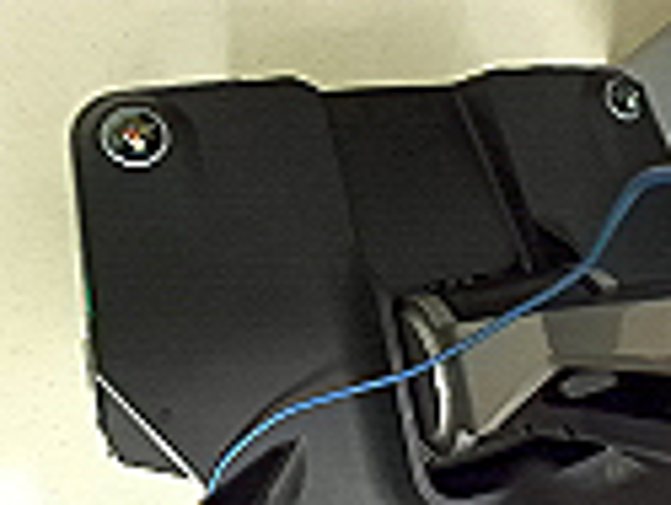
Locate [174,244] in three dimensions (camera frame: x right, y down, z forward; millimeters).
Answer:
(-133, -7, 418)

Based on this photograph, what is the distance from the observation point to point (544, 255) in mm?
480

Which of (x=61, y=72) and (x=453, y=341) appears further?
(x=61, y=72)

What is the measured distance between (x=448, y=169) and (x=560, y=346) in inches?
12.06

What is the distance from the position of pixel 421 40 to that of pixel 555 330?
0.711 metres

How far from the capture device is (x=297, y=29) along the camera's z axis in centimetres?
79.6

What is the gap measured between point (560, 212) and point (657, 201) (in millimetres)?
138

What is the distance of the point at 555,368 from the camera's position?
0.258 m

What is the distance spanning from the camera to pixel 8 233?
0.668 m

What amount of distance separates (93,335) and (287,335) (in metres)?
0.147

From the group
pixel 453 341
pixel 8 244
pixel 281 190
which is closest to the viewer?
pixel 453 341

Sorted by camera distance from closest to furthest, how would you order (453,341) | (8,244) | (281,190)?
(453,341) < (281,190) < (8,244)

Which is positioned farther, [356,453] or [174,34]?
[174,34]

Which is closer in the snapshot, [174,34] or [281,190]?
[281,190]

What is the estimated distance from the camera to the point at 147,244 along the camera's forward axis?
415 millimetres

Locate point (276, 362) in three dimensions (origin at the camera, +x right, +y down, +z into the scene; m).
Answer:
(-0.047, 0.089, 0.398)

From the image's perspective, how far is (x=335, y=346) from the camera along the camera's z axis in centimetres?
40.3

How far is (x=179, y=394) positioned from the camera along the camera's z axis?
0.387 metres

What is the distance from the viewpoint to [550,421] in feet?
0.883

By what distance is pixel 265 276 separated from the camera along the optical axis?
1.371 ft

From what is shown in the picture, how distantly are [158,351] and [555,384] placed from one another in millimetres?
292

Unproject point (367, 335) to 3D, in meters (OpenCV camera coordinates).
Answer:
(0.027, 0.069, 0.405)

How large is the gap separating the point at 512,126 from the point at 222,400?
397 mm
